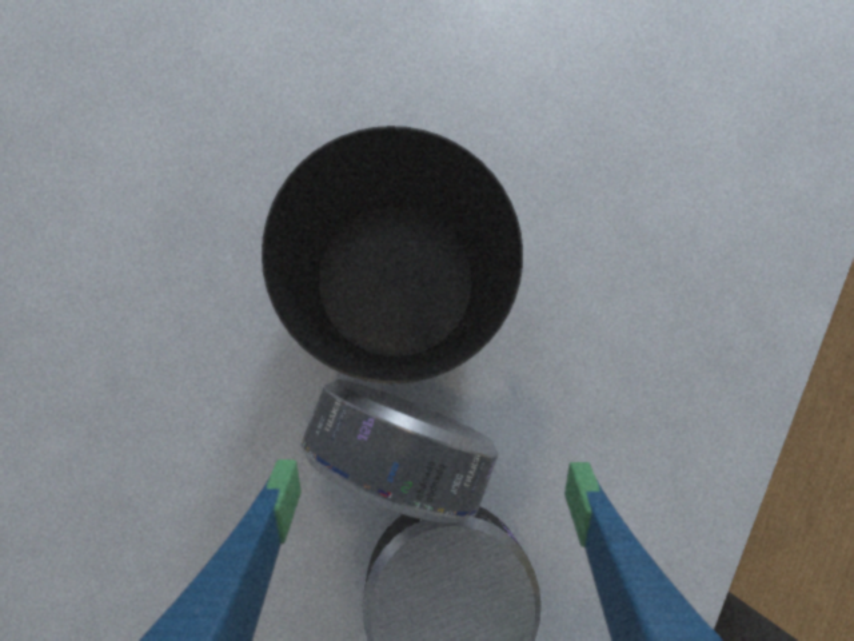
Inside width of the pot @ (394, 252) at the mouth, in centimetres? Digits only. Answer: 10.4
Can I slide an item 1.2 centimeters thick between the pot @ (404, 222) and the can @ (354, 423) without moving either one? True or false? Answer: false
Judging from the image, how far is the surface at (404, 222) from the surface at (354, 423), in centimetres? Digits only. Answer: 12.7
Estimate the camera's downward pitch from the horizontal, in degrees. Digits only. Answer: 85
